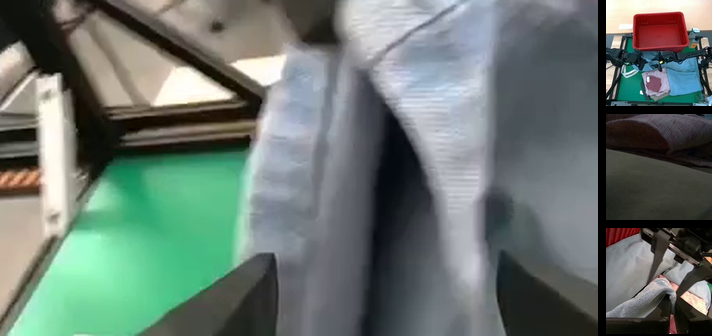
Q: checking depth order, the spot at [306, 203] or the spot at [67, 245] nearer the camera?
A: The spot at [306, 203]
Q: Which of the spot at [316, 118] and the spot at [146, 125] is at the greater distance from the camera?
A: The spot at [146, 125]
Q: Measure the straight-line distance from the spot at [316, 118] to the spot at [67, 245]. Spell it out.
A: Forty-three centimetres
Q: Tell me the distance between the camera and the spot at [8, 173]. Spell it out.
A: Fifty-nine centimetres
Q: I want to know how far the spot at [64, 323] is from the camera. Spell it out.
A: Forty centimetres
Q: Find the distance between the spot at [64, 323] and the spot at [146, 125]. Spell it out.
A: Twenty-five centimetres
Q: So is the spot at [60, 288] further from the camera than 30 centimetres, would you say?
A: Yes
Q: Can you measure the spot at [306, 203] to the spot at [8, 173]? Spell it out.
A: Fifty-eight centimetres
